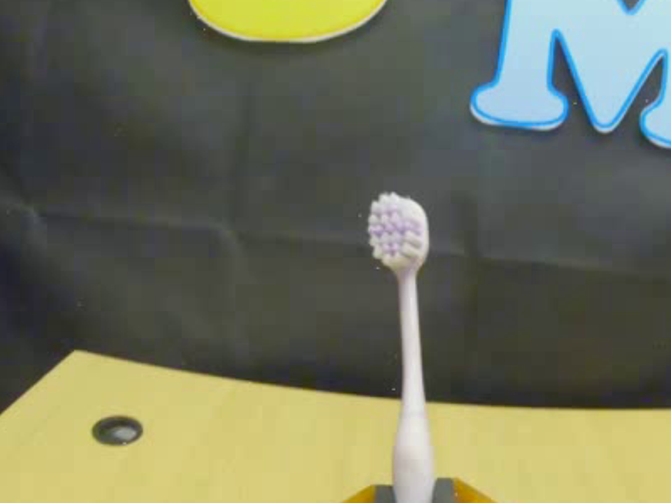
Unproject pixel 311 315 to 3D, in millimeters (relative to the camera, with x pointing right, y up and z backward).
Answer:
(-34, -102, -753)

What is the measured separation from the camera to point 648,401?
70.3 centimetres

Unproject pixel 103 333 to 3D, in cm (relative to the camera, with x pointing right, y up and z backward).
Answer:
(-38.2, -15.0, -81.3)

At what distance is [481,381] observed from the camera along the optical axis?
73.3 centimetres

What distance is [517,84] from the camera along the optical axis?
2.102 feet

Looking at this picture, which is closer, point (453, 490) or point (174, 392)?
point (453, 490)

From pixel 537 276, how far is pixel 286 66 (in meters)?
0.464

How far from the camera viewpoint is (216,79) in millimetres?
691

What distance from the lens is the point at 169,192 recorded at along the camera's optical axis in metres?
0.738

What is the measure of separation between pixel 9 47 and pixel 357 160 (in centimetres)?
62.9

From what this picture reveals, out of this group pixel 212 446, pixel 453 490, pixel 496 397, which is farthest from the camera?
pixel 496 397

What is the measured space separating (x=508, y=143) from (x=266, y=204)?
33.4 cm

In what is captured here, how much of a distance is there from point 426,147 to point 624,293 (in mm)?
361

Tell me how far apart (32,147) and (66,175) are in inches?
3.49

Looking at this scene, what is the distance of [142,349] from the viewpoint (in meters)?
0.809

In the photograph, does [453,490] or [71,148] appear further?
[71,148]

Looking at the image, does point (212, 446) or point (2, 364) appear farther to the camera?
point (2, 364)

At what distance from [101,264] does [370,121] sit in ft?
1.550

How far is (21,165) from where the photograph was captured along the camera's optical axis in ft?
2.496

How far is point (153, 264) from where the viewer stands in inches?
30.23

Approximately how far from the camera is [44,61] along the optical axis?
28.11 inches

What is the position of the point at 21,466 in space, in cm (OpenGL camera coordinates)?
(-33.7, -25.1, -45.3)

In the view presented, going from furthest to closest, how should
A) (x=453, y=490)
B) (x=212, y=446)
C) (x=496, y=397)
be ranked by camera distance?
(x=496, y=397)
(x=212, y=446)
(x=453, y=490)
